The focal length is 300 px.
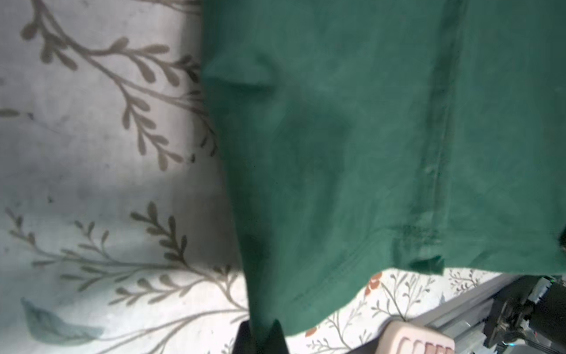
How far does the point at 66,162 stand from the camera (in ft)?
0.261

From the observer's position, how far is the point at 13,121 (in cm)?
7.0

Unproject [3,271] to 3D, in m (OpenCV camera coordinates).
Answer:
(-0.080, 0.025, 0.079)

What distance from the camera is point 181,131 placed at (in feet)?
0.313

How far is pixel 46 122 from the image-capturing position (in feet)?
0.243

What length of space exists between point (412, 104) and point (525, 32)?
0.064 meters

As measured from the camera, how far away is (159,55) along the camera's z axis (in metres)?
0.085

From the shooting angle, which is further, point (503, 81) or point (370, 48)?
point (503, 81)

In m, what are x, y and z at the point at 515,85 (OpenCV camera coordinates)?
(0.105, -0.039, 0.144)

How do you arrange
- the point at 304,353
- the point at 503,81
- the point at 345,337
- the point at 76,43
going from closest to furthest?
1. the point at 76,43
2. the point at 503,81
3. the point at 304,353
4. the point at 345,337

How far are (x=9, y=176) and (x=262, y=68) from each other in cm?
7.8

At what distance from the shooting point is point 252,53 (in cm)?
9.5

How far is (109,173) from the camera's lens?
0.087m

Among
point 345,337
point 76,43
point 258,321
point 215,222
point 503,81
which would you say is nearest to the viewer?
point 76,43

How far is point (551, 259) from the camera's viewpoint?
0.654 ft

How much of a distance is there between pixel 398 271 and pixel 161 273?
16.0 centimetres

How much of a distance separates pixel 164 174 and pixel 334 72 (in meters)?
0.065

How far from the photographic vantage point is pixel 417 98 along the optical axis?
0.120 m

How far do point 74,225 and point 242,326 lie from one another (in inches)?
2.31

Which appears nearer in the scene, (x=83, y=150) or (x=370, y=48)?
(x=83, y=150)

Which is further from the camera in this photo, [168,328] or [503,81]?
[503,81]

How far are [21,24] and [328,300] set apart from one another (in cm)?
15.4

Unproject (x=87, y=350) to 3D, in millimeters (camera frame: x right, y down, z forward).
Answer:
(-69, 57, 101)
